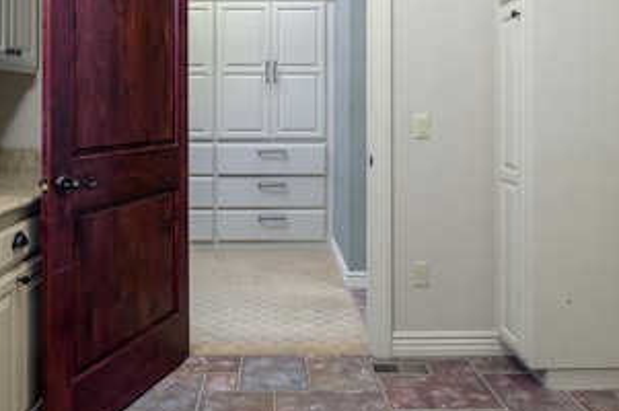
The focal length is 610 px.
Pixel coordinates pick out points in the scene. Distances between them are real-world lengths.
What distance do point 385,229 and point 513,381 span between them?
0.80 meters

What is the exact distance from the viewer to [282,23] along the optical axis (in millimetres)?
4707

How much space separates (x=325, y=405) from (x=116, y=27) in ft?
5.33

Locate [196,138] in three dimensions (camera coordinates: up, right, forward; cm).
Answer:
(55, -92, 484)

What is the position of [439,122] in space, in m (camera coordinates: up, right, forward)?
(0.39, 0.59, 2.80)

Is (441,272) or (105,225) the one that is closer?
(105,225)

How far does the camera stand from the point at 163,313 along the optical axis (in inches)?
103

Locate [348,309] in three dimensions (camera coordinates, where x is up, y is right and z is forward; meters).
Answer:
(-0.57, 0.21, 3.59)

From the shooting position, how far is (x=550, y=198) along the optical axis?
2.48 metres

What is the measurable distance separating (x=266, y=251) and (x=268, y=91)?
4.21ft

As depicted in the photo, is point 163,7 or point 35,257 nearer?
point 35,257

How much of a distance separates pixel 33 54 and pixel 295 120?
252cm

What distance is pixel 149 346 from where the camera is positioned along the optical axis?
8.22ft

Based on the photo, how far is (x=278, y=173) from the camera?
491 cm

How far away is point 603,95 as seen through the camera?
2.45m

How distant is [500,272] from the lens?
2.83 metres

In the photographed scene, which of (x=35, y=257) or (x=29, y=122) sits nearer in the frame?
(x=35, y=257)

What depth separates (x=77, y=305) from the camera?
2.06 m

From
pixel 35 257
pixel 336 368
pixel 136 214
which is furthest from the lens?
pixel 336 368

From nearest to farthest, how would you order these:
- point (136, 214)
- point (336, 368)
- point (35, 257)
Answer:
point (35, 257), point (136, 214), point (336, 368)

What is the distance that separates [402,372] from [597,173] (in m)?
1.16

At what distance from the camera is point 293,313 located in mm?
3496

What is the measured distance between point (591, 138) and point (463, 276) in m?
0.84
